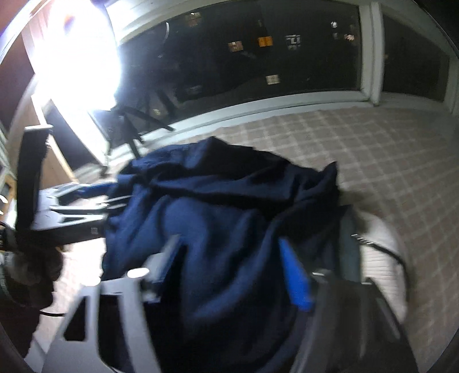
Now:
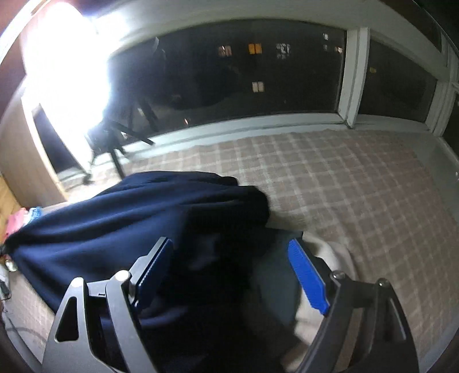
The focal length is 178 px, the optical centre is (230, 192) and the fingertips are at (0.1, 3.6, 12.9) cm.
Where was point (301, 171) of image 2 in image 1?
[334, 147]
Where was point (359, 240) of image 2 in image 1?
[402, 218]
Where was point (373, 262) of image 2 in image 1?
[417, 241]
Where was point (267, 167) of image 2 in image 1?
[298, 144]
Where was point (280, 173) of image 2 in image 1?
[313, 149]
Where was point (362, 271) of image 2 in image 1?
[408, 252]
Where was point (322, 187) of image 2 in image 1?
[359, 163]
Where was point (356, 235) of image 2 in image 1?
[399, 213]
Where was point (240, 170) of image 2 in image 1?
[271, 148]
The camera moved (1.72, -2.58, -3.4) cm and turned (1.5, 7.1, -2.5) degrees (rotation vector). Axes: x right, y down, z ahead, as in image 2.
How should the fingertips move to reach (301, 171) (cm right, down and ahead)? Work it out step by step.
Match in image 1: (334, 147)
Lens distortion: too large to triangulate
Depth ≈ 34.3 cm
Right of the camera ≈ 14.5 cm
Down from the camera ≈ -4.3 cm
From the fingertips = (right, down, depth) - fingertips = (14.5, -4.3, 34.3) - (0.1, 3.6, 12.9) = (14.4, -7.9, 21.4) cm
Would the fingertips close on that exact spot? no
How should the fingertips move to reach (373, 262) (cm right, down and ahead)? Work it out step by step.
Match in image 1: (417, 241)
Lens distortion: too large to triangulate
Depth ≈ 20.4 cm
Right of the camera ≈ 23.6 cm
Down from the camera ≈ 11.4 cm
From the fingertips = (right, down, depth) - fingertips = (23.6, 11.4, 20.4) - (0.1, 3.6, 12.9) = (23.5, 7.8, 7.5) cm
Would the fingertips close on that exact spot? no
